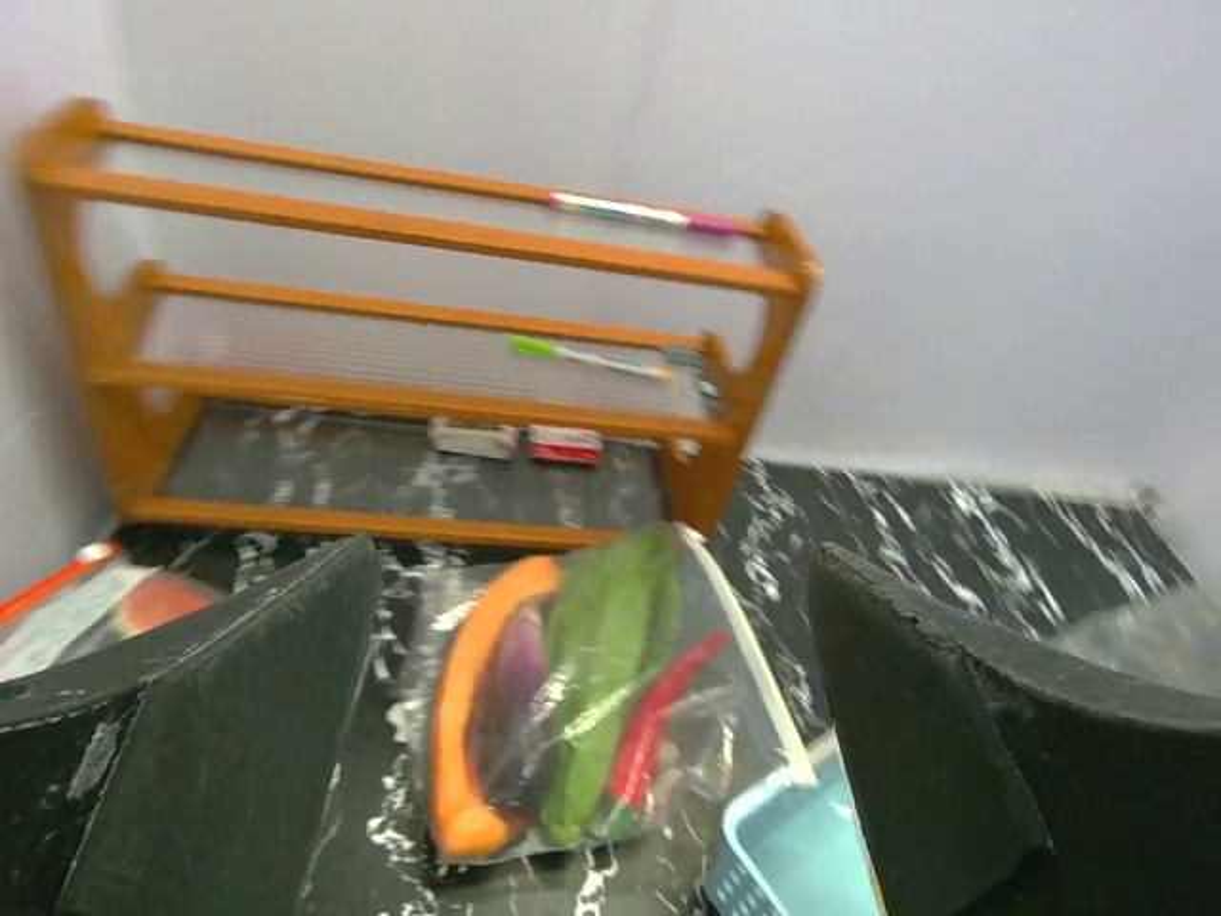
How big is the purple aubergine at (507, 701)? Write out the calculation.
Actual span ~ 12.4 cm
Endpoints: (503, 634), (516, 813)
Span in the image = sqrt((516 - 503)**2 + (813 - 634)**2) = 179 px
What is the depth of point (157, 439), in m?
0.628
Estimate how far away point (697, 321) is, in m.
0.763
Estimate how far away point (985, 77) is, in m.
0.634
